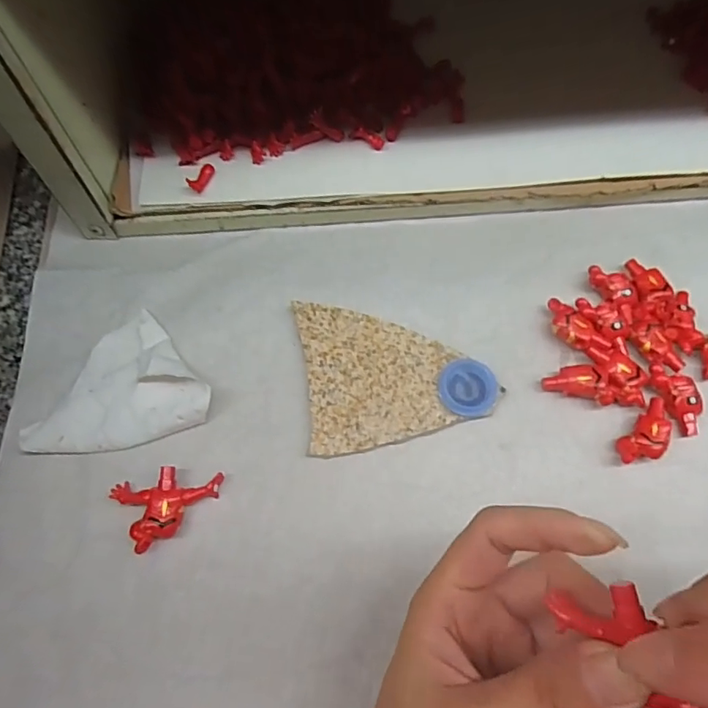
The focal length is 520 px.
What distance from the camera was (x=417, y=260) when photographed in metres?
0.303

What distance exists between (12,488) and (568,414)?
0.276 m

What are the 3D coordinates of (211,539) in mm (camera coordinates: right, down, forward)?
(-67, 87, 244)

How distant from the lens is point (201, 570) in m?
0.238

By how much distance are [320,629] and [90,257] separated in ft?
0.777

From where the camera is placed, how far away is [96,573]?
0.768ft

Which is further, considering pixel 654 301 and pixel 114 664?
pixel 654 301

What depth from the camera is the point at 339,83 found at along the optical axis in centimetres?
32.1

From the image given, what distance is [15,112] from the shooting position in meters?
0.222

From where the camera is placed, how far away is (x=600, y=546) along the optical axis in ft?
0.495

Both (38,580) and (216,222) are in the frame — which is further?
(216,222)

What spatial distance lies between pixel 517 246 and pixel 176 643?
27.1 centimetres

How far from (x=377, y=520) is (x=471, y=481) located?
0.163 ft

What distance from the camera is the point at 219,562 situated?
0.786ft

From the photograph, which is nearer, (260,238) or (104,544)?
(104,544)

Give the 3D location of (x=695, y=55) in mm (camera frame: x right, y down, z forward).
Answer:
(221, -194, 337)

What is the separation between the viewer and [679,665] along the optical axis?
10.9 centimetres

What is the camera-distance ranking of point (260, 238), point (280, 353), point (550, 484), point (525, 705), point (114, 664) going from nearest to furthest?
1. point (525, 705)
2. point (114, 664)
3. point (550, 484)
4. point (280, 353)
5. point (260, 238)

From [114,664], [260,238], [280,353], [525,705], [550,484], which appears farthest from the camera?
[260,238]

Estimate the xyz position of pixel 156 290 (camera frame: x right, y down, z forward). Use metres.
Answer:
(-0.112, -0.036, 0.295)

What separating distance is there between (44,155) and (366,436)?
0.670 ft

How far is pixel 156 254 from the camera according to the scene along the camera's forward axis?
0.305 meters

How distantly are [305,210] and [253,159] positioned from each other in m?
0.044
